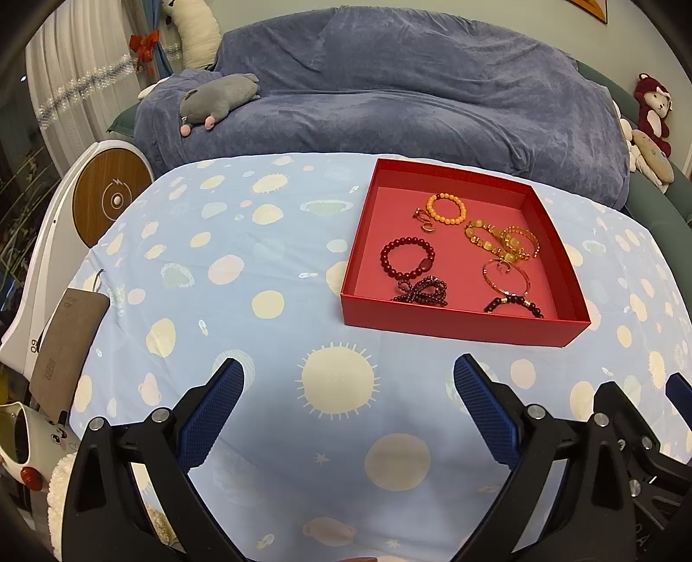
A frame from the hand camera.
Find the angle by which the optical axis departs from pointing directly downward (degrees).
~39 deg

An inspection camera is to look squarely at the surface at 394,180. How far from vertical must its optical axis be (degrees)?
~86 deg

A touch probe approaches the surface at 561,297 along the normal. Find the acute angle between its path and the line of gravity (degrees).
~88 deg

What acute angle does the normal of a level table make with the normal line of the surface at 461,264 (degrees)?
~1 deg

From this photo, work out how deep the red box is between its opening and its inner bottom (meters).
~0.046 metres

